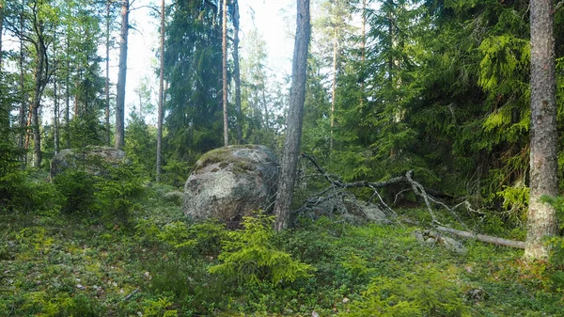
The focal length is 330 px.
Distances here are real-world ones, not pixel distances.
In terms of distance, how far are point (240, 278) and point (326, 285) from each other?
143cm

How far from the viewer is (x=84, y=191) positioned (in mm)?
8023

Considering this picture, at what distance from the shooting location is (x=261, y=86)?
34.0m

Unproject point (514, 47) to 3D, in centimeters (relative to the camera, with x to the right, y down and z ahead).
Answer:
(604, -288, 848)

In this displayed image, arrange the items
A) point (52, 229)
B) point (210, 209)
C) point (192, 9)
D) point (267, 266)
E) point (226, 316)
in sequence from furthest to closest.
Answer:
point (192, 9) > point (210, 209) > point (52, 229) > point (267, 266) > point (226, 316)

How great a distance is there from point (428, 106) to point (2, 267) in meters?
12.3

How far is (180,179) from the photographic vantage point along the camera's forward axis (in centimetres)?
1645

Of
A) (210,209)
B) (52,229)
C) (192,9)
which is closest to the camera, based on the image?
(52,229)

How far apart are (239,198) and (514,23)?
8895 mm

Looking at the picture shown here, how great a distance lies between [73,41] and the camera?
51.5 ft

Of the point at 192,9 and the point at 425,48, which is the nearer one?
the point at 425,48

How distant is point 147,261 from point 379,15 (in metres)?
11.6

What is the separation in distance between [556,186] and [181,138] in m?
16.2

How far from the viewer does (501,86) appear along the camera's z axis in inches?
352

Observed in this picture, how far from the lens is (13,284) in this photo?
14.9 feet

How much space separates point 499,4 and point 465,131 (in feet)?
12.1

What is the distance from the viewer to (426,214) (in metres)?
10.6

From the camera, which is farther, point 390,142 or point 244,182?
point 390,142

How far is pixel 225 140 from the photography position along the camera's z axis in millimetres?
17031

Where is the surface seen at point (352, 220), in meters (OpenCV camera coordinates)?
(2.16, 1.89, 9.93)

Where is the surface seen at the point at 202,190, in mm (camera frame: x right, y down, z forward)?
(-2129, 857, 8750)

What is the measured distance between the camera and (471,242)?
25.8 ft

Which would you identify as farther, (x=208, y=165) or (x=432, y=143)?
(x=432, y=143)
